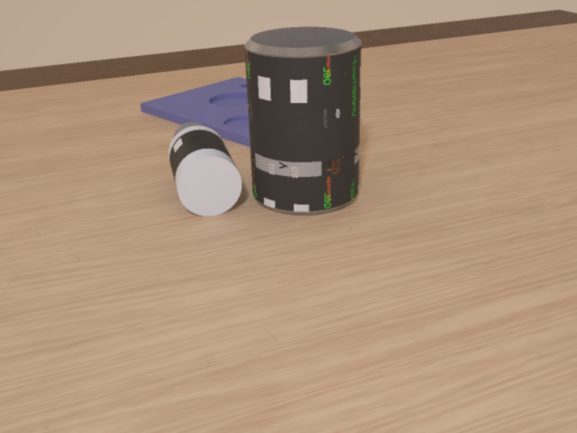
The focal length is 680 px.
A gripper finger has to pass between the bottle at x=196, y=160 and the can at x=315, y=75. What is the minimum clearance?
approximately 1 cm
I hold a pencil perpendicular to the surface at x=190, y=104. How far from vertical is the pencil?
approximately 0°
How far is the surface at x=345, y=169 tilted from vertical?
approximately 0°
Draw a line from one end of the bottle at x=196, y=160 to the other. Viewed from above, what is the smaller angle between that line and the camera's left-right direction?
approximately 76°
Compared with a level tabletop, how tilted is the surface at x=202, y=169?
approximately 90°
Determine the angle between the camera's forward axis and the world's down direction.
approximately 64°
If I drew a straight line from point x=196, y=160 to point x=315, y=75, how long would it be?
approximately 9 cm
